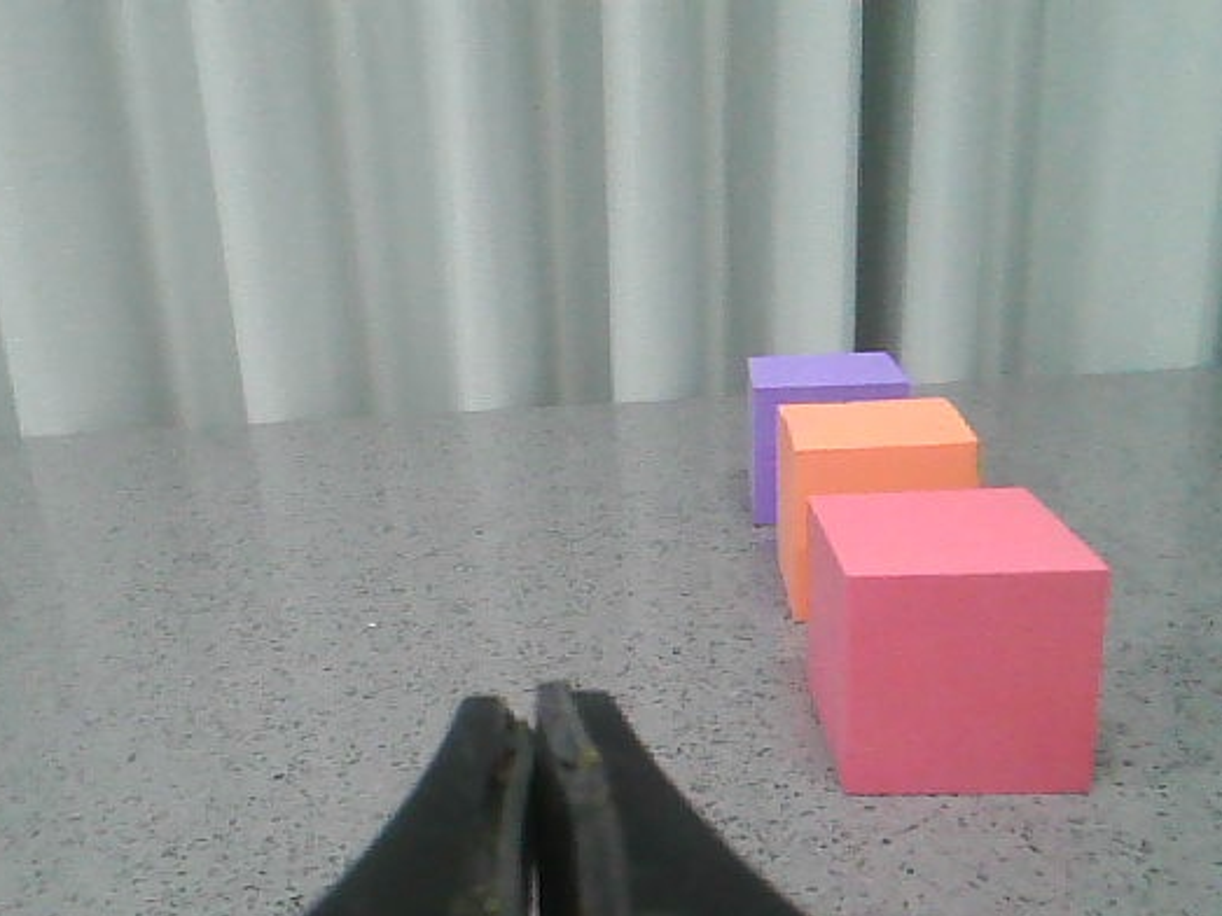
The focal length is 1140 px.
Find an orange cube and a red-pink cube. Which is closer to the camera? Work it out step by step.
Orange cube: pixel (914, 442), depth ≈ 36.8 cm
Red-pink cube: pixel (961, 606), depth ≈ 27.3 cm
Depths: 27.3 < 36.8
Closer to the camera: red-pink cube
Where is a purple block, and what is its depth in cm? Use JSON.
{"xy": [786, 379], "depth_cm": 47.2}
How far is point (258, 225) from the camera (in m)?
0.683
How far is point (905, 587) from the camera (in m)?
0.273
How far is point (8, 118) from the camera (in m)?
0.669
